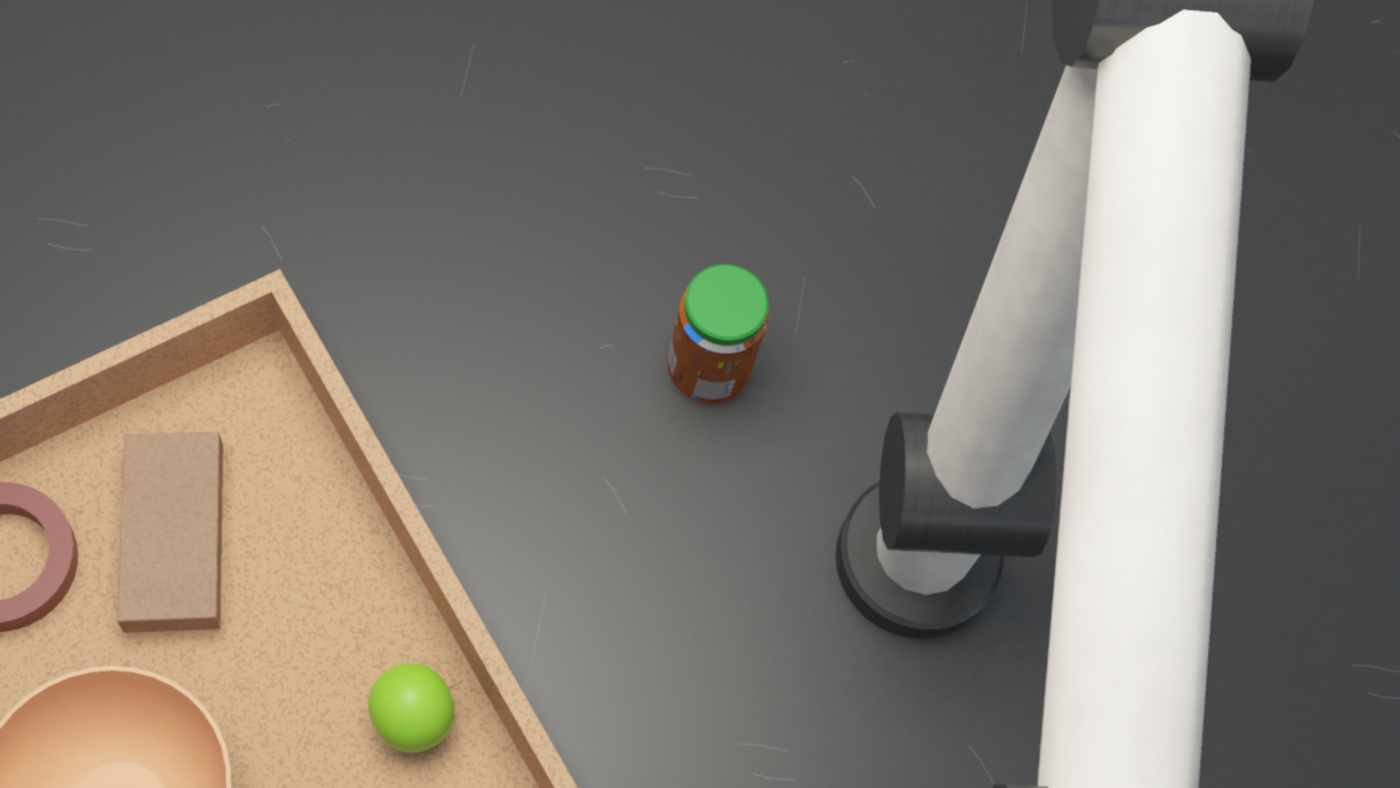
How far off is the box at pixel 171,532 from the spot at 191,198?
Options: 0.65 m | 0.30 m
0.30 m

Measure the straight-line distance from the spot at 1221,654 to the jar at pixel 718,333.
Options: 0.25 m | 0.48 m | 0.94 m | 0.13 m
0.48 m

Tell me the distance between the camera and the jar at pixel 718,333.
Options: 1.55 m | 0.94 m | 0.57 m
1.55 m

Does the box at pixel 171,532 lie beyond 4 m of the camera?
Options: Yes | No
No

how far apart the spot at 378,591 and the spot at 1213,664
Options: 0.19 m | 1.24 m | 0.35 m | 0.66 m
0.66 m

